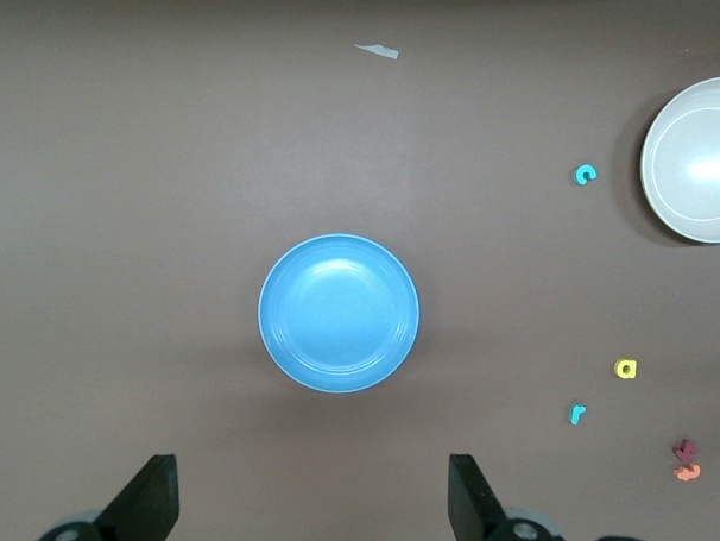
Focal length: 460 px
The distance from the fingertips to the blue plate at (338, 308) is 42 centimeters.
